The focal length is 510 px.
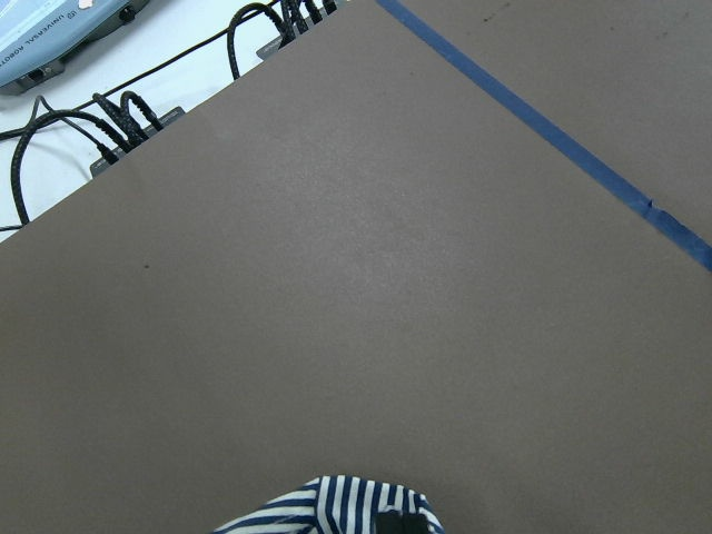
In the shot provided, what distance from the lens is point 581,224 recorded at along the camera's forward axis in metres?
0.253

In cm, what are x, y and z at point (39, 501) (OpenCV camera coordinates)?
(-14.9, 11.1, 24.0)

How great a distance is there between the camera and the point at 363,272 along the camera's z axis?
26.2 cm

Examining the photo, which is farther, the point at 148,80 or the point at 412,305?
the point at 148,80

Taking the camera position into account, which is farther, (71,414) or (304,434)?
(71,414)

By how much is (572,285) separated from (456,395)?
0.076 m

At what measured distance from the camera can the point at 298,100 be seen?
318 millimetres

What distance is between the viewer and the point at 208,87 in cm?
48.3

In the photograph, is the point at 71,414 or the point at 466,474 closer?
the point at 466,474

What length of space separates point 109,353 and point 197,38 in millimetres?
359

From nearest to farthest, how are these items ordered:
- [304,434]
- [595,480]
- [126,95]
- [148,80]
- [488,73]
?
1. [595,480]
2. [304,434]
3. [488,73]
4. [126,95]
5. [148,80]

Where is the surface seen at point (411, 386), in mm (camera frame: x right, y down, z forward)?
(24, 55, 235)

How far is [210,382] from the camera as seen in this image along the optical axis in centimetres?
25.1

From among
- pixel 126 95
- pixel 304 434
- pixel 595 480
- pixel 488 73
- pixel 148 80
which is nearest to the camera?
pixel 595 480

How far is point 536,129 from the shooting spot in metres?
0.281

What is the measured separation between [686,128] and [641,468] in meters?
0.173

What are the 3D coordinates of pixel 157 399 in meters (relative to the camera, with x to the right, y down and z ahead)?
(-0.098, 0.066, 0.252)

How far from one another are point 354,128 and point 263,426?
0.567 ft

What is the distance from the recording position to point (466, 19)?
12.69 inches

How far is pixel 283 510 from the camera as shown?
0.665ft

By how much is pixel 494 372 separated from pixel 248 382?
0.379 feet

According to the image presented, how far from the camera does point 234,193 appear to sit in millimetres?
297

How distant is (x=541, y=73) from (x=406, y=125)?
0.083 meters
